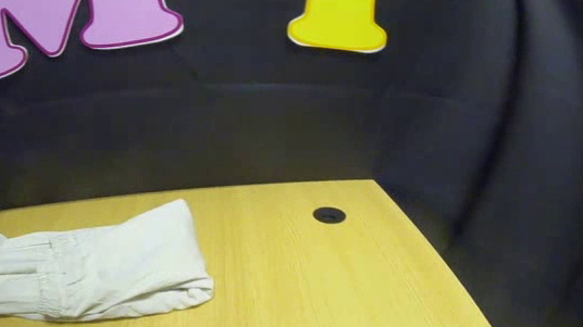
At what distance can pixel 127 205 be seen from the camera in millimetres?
572

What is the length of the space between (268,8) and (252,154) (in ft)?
0.976

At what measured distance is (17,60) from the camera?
408 millimetres

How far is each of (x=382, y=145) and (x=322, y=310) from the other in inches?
16.67

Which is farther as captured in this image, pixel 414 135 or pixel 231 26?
pixel 414 135

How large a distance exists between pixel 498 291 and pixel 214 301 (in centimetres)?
60.8

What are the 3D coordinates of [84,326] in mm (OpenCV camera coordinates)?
(-234, 202, 303)

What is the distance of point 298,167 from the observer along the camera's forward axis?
66.9 centimetres

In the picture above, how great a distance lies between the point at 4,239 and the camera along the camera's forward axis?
424 millimetres

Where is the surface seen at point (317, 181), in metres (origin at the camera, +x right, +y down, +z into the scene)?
(0.051, 0.040, 0.700)

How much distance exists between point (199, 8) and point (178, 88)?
0.155 metres

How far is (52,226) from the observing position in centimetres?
49.6

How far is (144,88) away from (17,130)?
9.57 inches

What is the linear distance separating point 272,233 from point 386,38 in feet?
1.410

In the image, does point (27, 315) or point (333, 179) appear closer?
point (27, 315)

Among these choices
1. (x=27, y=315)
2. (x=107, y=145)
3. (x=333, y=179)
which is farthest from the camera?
(x=333, y=179)

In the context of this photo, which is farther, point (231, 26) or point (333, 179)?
point (333, 179)

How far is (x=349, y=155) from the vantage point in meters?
0.684

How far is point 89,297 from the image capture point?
32.4 centimetres

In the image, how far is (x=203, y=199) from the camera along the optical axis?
61.1cm

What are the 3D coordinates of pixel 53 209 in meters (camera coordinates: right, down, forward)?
(-0.451, 0.075, 0.552)

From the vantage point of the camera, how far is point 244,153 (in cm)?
62.4

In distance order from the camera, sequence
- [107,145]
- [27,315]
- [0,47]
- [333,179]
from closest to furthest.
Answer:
[27,315]
[0,47]
[107,145]
[333,179]
